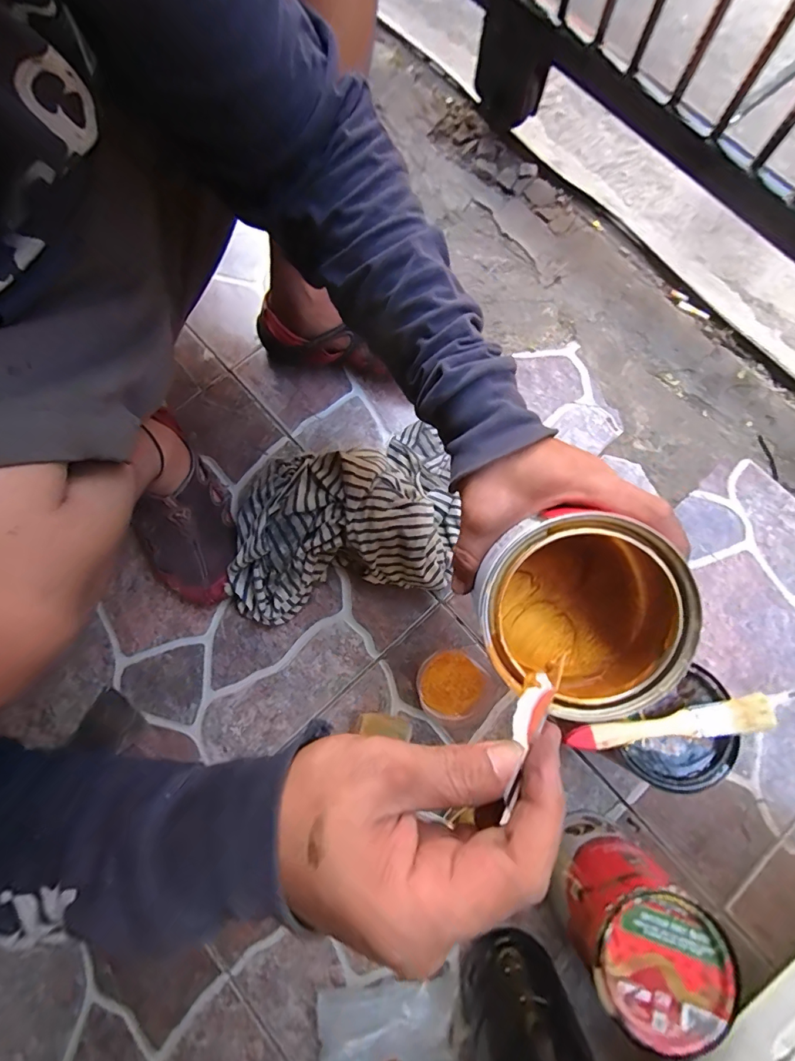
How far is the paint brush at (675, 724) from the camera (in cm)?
34.2
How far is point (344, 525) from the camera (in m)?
0.430
